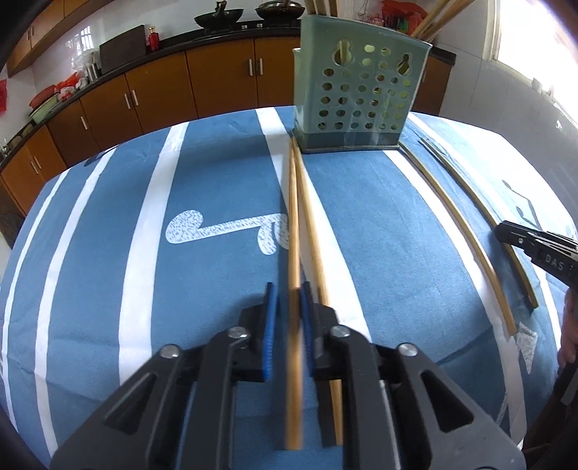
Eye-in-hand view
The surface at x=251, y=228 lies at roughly 16 cm from the camera.
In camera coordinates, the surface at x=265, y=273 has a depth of 14 cm.
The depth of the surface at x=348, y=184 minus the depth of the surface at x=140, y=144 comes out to -6 cm.
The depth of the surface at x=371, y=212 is 17 cm.
